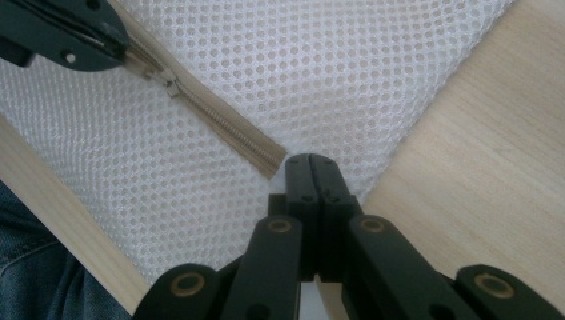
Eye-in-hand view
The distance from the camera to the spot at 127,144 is 5 inches.
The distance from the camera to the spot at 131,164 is 5 inches.
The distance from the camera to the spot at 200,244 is 4 inches.
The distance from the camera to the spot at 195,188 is 4 inches.
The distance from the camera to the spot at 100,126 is 5 inches.
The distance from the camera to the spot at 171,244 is 4 inches.
